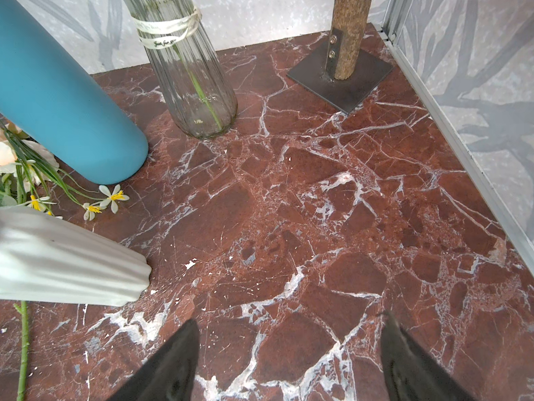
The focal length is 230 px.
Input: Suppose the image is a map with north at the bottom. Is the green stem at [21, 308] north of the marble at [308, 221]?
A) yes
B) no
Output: A
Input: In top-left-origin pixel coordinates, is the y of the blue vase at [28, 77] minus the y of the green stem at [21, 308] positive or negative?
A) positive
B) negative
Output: B
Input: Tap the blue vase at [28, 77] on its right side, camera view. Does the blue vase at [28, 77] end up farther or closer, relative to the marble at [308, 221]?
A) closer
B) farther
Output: B
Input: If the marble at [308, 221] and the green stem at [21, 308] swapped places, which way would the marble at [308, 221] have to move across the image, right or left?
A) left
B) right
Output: A
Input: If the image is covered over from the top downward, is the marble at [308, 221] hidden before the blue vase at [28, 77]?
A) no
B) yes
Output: A
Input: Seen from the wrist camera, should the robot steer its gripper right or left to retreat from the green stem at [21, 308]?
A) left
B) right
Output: B
